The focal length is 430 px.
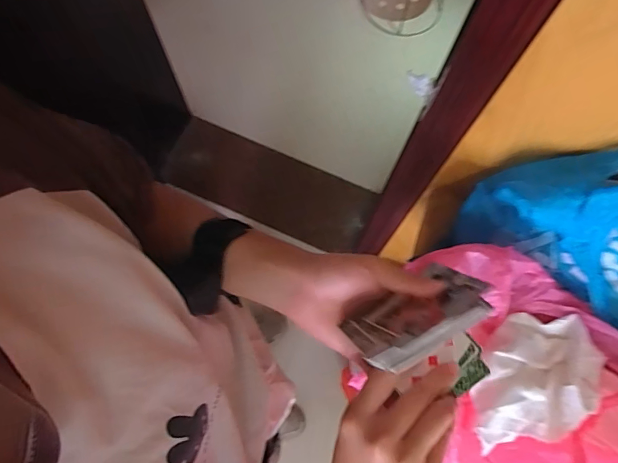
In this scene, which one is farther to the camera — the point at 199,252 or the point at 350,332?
the point at 199,252

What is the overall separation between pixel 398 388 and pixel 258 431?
164 mm

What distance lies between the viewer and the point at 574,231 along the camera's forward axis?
1.740 feet

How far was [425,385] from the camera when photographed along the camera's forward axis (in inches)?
12.16

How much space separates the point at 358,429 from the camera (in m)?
0.29

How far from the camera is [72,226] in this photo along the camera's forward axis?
0.22m

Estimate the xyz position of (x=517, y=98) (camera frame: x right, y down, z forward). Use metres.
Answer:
(0.243, -0.154, 0.495)

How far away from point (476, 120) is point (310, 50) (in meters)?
1.43

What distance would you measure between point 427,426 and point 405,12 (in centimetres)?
177.5

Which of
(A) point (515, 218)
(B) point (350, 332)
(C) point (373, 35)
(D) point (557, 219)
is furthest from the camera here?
(C) point (373, 35)

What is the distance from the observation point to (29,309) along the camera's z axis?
0.662 ft

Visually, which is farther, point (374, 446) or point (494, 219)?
point (494, 219)

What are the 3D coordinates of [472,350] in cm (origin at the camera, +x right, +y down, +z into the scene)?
(13.5, 9.9, 35.2)

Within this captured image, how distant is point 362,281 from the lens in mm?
322

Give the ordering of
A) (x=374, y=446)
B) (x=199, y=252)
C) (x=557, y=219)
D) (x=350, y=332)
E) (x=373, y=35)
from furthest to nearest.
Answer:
(x=373, y=35) > (x=557, y=219) > (x=199, y=252) > (x=350, y=332) > (x=374, y=446)

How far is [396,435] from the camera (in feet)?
0.93

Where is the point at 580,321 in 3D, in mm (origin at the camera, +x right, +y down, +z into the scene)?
(351, 117, 551)

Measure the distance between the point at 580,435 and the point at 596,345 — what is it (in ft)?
0.38

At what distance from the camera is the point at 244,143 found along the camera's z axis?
5.088ft

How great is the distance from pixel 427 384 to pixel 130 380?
0.20 meters

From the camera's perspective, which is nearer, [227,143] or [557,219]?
[557,219]

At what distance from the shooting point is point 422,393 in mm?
304

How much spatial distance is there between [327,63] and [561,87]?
1.48 m
